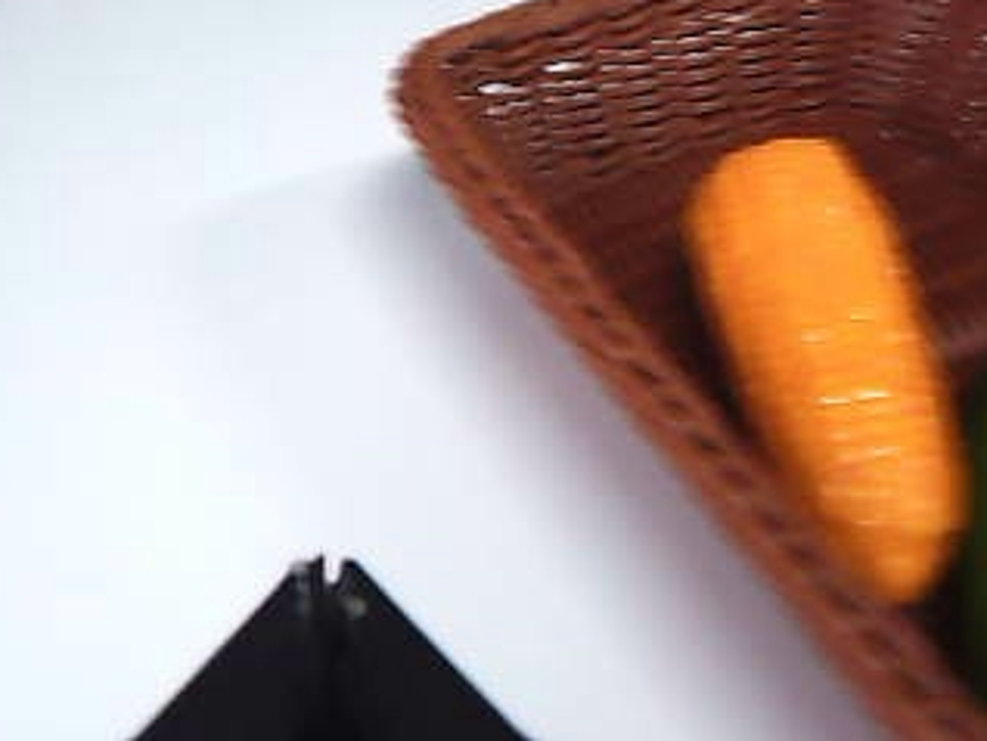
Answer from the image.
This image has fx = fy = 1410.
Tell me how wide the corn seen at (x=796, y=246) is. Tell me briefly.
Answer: The corn seen at (x=796, y=246): about 4.6 cm.
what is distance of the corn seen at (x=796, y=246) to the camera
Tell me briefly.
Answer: That's 35.0 cm.
